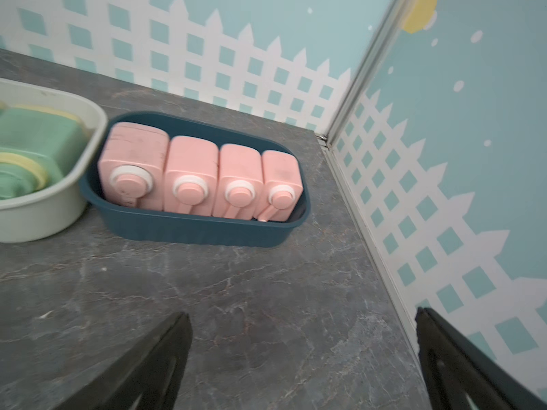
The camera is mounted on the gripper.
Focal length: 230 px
| the white storage box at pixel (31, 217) camera depth (inches) | 8 |
| the white storage box lateral displacement relative to the gripper (inches; use signs: + is right) | -9 |
